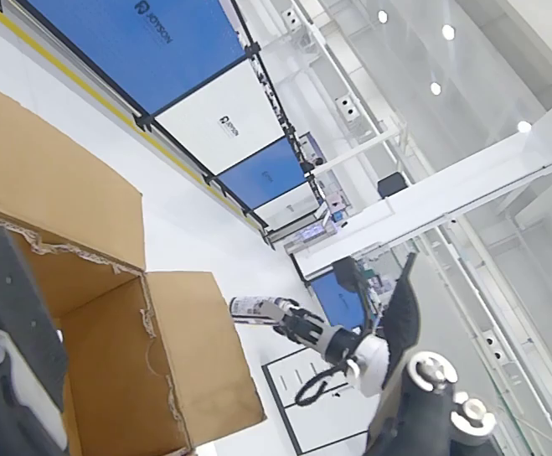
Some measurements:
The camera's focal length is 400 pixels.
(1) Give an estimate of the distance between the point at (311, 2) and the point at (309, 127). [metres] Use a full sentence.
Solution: The segment joining the point at (311, 2) and the point at (309, 127) has a length of 2.1 metres.
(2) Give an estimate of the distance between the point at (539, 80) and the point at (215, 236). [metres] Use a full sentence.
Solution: The segment joining the point at (539, 80) and the point at (215, 236) has a length of 4.5 metres.
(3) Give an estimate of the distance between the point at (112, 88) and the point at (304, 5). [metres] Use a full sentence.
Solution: The segment joining the point at (112, 88) and the point at (304, 5) has a length of 5.2 metres.
